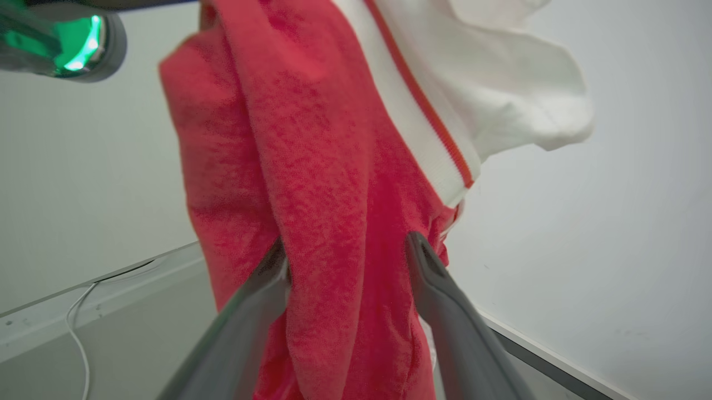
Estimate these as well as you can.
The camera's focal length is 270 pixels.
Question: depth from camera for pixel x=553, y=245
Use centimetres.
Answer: I'd estimate 51 centimetres.

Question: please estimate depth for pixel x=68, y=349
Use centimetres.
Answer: It's roughly 48 centimetres from the lens.

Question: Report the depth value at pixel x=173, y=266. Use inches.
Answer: It's 28 inches away.

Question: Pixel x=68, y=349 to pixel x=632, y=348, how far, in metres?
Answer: Around 0.99 metres, point to point.

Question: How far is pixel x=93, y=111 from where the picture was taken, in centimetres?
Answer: It's roughly 45 centimetres from the lens.

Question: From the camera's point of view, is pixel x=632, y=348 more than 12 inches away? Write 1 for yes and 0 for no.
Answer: 1

